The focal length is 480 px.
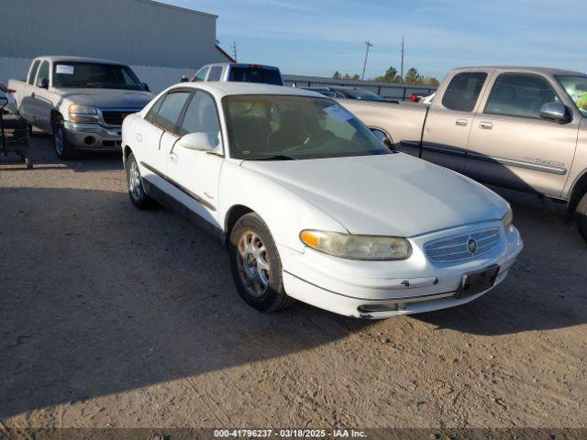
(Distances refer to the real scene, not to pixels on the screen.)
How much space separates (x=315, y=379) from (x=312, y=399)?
0.18m

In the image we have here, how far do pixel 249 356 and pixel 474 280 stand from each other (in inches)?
58.7

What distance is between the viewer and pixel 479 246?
10.2ft

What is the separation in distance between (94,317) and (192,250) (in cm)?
139

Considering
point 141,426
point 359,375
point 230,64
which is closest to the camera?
point 141,426

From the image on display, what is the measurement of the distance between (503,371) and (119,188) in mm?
5549

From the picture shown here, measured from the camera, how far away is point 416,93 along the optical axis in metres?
31.0

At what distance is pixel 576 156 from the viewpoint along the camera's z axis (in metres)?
5.16

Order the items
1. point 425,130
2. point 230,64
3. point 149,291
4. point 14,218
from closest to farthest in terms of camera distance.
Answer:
point 149,291, point 14,218, point 425,130, point 230,64

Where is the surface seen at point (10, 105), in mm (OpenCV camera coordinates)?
(-5424, -2189, 9211)

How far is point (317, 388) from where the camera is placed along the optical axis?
9.05ft

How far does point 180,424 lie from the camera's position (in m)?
2.45

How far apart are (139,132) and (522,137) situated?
14.3 feet

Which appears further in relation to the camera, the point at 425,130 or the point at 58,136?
the point at 58,136

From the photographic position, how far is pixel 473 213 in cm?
321

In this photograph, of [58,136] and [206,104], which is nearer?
[206,104]

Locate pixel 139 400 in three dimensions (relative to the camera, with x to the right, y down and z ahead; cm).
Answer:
(-83, 97, 259)

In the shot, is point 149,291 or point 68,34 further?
point 68,34

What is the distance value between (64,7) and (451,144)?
22.8 m

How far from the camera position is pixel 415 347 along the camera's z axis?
319cm

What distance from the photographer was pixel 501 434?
8.13 feet

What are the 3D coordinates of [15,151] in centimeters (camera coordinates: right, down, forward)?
(-461, -113, 796)

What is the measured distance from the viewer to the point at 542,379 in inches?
116
